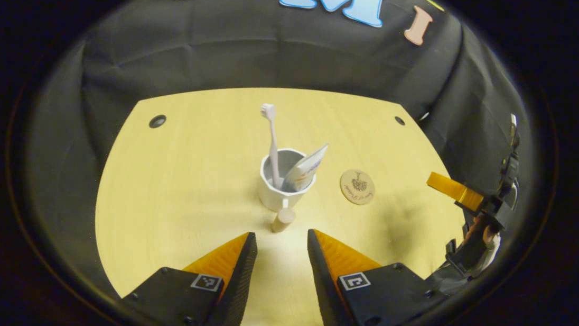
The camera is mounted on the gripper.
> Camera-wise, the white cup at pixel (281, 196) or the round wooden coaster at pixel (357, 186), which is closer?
Closer: the white cup
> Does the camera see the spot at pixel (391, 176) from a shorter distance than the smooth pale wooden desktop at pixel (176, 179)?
nope
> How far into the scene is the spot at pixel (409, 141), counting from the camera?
I'd estimate 56.2 cm.
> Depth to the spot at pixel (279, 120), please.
Roughly 47.7 cm.
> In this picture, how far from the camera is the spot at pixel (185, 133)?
Depth: 39.2 cm.
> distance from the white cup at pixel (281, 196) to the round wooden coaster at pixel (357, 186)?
The distance is about 23.7 cm.
